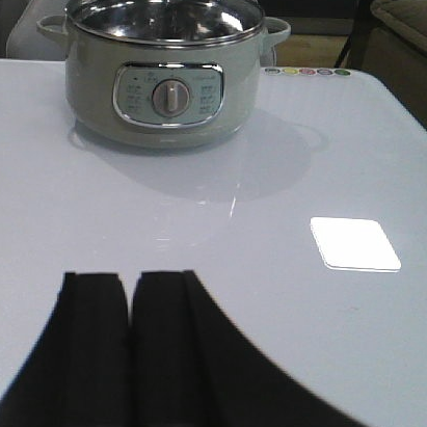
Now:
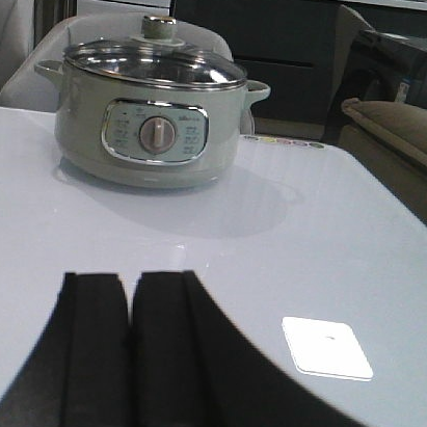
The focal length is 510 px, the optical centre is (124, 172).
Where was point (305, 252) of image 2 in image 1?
[329, 209]
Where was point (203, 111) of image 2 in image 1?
[218, 68]
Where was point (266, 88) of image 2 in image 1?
[287, 27]
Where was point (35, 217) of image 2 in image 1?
[54, 193]
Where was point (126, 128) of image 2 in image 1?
[138, 93]
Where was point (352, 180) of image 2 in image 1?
[380, 113]
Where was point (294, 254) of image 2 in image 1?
[317, 212]
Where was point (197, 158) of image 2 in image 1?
[215, 117]
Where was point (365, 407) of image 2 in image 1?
[387, 384]
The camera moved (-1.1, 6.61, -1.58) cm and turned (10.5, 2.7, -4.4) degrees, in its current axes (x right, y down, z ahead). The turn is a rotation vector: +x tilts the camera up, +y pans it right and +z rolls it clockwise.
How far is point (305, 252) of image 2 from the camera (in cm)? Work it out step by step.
Match in image 1: (329, 209)
Lens distortion: small
Corrected for the turn = (329, 209) rotated by (-10.5, -2.7, 4.4) degrees = (301, 319)
Parallax in y = 319 − 252 = 67 px
Pixels from centre = 319 − 172 = 147 px
Depth = (focal length × move down − pixels from centre × move ahead) ÷ parallax = (510 × 6.61 − 147 × (-1.58)) ÷ 67 = (3371.1 − (-232.26)) ÷ 67 = 3603.36 ÷ 67 = 53.8 cm
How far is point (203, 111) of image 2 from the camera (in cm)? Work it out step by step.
Match in image 1: (218, 68)
Lens distortion: small
Corrected for the turn = (218, 68) rotated by (-10.5, -2.7, 4.4) degrees = (196, 170)
Parallax in y = 170 − 111 = 59 px
Pixels from centre = 170 − 172 = -2 px
Depth = (focal length × move down − pixels from centre × move ahead) ÷ parallax = (510 × 6.61 − (-2) × (-1.58)) ÷ 59 = (3371.1 − 3.16) ÷ 59 = 3367.94 ÷ 59 = 57.1 cm
